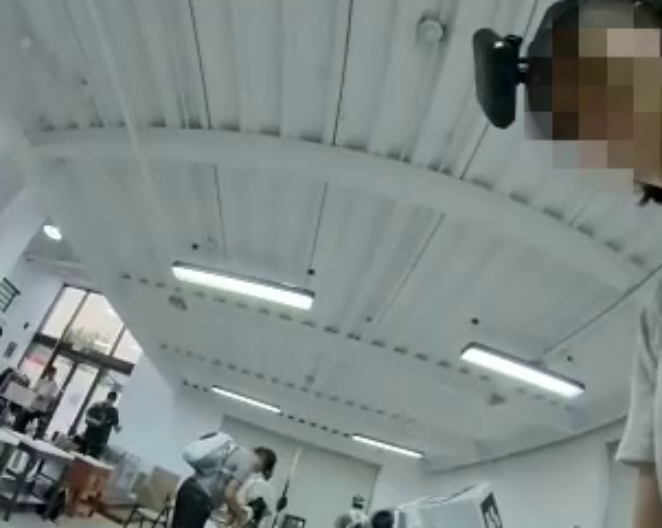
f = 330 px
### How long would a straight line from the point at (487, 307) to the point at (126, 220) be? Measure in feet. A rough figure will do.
10

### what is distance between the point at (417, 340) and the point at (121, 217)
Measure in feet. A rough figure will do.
10

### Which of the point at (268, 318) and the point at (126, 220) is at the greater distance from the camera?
point at (268, 318)

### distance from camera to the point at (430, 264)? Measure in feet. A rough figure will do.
9

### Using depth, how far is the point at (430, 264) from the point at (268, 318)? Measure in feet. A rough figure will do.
6

